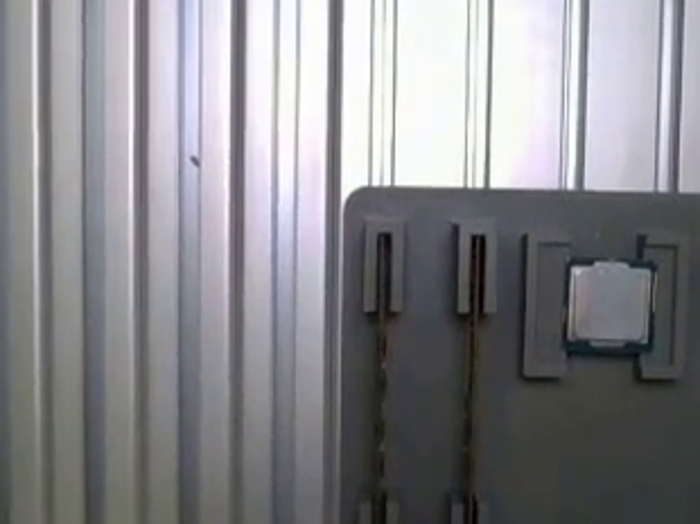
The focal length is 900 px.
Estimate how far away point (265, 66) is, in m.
0.362
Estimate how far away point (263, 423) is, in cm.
37.1
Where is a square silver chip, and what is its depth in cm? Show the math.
Position in the image: (610, 290)
Edge pixels: (610, 260), (610, 348)
Span in pixels = 348 - 260 = 88 px
Actual span ≈ 3.5 cm
Distance from the camera = focal length · actual span / span in pixels = 900 · 3.5 / 88 = 35.8 cm
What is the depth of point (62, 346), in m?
0.368
